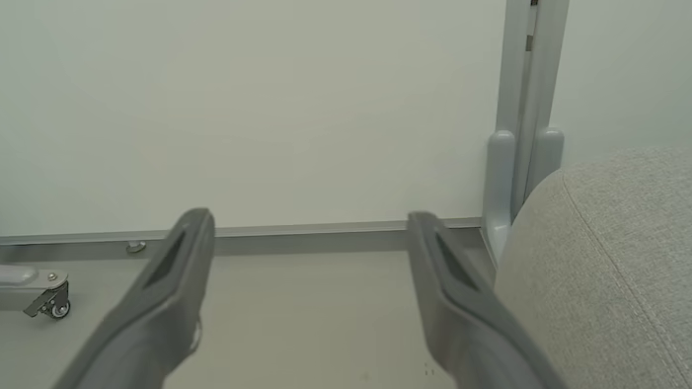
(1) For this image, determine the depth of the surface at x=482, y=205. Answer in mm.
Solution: 767 mm.
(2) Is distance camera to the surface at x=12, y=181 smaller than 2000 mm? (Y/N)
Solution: Y.
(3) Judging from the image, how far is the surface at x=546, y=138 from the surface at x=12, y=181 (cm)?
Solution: 83.9 cm.
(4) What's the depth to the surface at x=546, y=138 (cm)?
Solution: 69.6 cm.
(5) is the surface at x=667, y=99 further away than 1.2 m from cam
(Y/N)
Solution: N.
